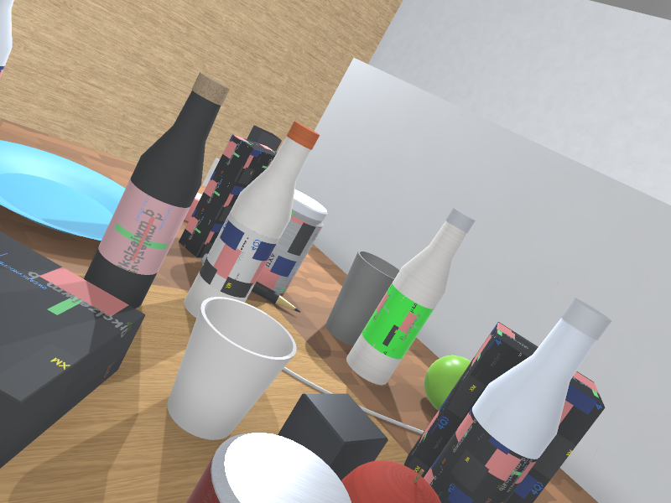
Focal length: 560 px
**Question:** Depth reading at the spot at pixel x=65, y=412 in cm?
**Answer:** 37.7

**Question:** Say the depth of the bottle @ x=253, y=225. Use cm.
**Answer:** 57.7

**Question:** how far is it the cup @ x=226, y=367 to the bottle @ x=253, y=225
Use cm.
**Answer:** 20.3

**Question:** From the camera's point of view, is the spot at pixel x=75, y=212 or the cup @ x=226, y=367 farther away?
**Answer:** spot at pixel x=75, y=212

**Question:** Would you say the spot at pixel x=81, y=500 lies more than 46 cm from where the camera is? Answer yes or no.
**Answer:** No.

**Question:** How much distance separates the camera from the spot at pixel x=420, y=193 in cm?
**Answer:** 100.5

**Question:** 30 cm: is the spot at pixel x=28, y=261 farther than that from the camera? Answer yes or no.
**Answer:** Yes.

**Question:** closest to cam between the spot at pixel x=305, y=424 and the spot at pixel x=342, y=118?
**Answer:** spot at pixel x=305, y=424

